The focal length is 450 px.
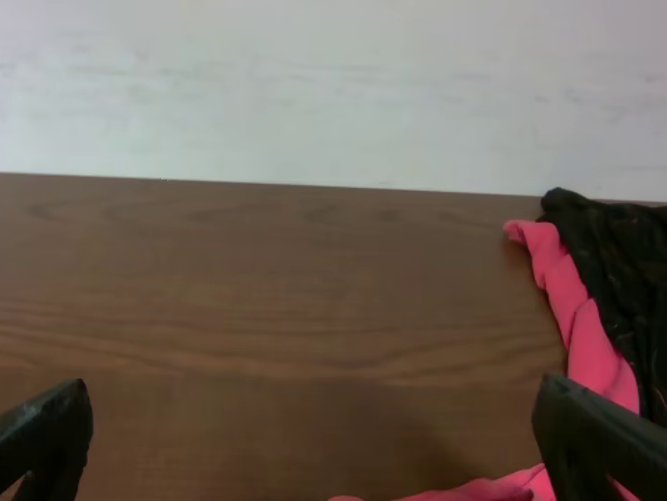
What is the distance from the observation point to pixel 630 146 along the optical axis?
59.8 cm

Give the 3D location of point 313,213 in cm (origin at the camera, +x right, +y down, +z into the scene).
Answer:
(-2.5, -4.4, 54.5)

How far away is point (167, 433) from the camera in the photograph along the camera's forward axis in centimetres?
27.5

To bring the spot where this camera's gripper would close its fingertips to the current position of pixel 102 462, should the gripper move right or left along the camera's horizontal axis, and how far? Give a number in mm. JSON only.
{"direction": "left", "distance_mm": 129}

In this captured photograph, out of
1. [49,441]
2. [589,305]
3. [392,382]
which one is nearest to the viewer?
[49,441]

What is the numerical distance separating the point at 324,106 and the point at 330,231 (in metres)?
0.166

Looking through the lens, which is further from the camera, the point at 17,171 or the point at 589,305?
the point at 17,171

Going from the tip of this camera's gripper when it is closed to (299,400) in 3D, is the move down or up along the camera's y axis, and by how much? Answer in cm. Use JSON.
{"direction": "down", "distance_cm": 6.7}

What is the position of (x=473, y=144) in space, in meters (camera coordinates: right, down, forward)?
(0.179, -0.137, 0.591)

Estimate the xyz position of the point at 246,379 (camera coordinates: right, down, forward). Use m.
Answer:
(-0.062, 0.091, 0.318)

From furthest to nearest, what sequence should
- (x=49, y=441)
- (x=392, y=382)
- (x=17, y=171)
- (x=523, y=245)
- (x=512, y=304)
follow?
(x=17, y=171) > (x=523, y=245) > (x=512, y=304) > (x=392, y=382) > (x=49, y=441)

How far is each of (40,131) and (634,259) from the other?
2.282ft

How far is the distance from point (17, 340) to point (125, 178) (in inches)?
12.59

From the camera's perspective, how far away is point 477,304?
413 millimetres

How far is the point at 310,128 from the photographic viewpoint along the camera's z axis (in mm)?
574

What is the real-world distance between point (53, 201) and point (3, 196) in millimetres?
67

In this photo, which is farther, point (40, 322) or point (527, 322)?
point (527, 322)

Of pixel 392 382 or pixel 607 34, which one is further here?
pixel 607 34

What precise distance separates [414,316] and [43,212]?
0.434m

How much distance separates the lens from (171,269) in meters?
0.426

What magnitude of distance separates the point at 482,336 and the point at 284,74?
0.373 m

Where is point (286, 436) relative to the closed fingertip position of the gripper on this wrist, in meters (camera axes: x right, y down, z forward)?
(-0.024, 0.082, 0.186)

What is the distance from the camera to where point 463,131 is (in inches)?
22.90

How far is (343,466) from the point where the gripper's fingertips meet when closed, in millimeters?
196

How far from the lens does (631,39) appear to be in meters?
0.533

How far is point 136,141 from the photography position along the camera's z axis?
1.896 ft

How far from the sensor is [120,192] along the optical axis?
0.560 m
